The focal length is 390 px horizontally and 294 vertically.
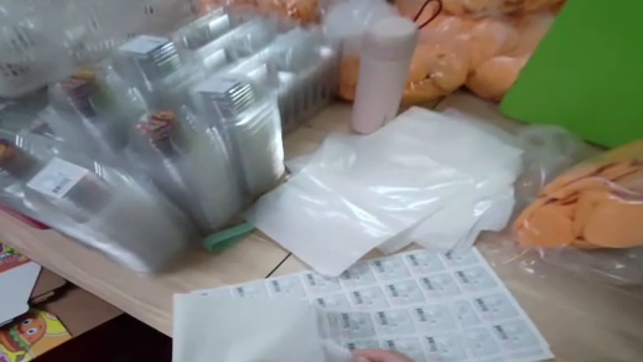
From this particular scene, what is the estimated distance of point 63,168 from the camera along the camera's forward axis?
298 millimetres

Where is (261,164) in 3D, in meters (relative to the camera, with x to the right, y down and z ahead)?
(-0.075, -0.022, 0.495)

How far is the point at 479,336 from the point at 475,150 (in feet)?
0.988

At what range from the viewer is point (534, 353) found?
0.353 m

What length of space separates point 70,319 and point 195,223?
0.277 meters

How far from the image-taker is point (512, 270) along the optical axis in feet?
1.408

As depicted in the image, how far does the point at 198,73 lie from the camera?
0.555m

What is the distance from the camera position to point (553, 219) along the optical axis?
434 mm

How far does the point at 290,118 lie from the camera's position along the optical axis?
595 mm

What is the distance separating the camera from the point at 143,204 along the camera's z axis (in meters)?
0.338

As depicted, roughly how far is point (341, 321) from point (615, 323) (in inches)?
10.73

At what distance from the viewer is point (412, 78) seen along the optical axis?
2.060ft

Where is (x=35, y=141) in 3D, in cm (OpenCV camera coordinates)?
(-25.3, -4.7, 34.5)

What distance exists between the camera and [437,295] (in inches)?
15.81

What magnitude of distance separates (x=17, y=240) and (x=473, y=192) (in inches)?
21.62

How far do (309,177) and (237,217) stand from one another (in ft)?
0.380

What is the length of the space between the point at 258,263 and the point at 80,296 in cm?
30.4

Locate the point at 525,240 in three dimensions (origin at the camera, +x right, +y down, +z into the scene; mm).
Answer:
(222, 90, 455)
